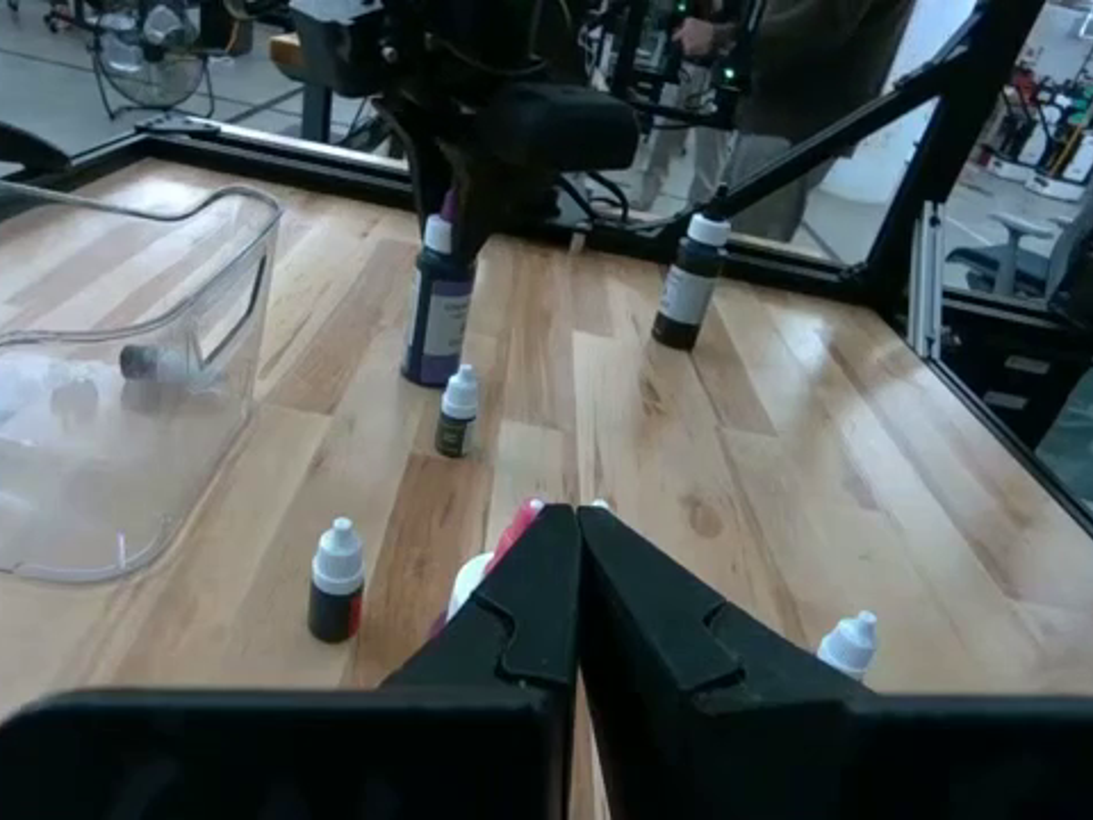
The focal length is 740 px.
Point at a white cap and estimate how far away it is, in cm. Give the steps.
Pixel: (338, 568)
Edge pixels: (338, 518), (338, 593)
Apparent size = 593 − 518 = 75 px
Actual size ≈ 2.6 cm
Distance from the camera = focal length × actual size / apparent size = 740 × 2.6 / 75 = 25.7 cm
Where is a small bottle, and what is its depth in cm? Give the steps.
Pixel: (697, 265)
Edge pixels: (667, 345), (713, 219)
Apparent size = √((713 − 667)² + (345 − 219)²) = 134 px
Actual size ≈ 9.5 cm
Distance from the camera = focal length × actual size / apparent size = 740 × 9.5 / 134 = 52.5 cm
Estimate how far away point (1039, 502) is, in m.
0.457
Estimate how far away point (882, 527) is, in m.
0.399
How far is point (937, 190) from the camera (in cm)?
68.2
